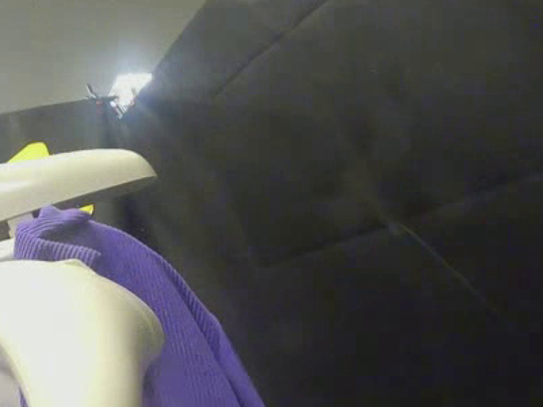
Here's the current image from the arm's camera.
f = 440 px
Query: Tell me which of the spot at (26,33) and the spot at (244,160) is more distant from the lens. Reply in plain English.
Result: That's the spot at (26,33).
Query: Could you estimate how far the spot at (152,400) is from the camera? Roughly is fine. Reply in plain English.
Result: Roughly 8 in.
Query: How far from the camera would you say the spot at (286,383) is? Roughly is fine. Reply in plain English.
Result: It's 30 in away.
Query: distance from camera to the spot at (96,141)? Roughly is fine. Reply in plain English.
Result: It's roughly 41 in from the lens.
Query: Could you check which is nearer to the camera, the spot at (306,162) or the spot at (190,4)? Reply in plain English.
Result: It's the spot at (306,162).
Query: Tell me the distance between the spot at (306,162) and the spot at (96,141). Roughly is fine. Reply in plain English.
Result: About 23 in apart.
Query: Distance between the spot at (286,383) and the spot at (152,400) please
Roughly is fine. Reply in plain English.
Result: ~24 in
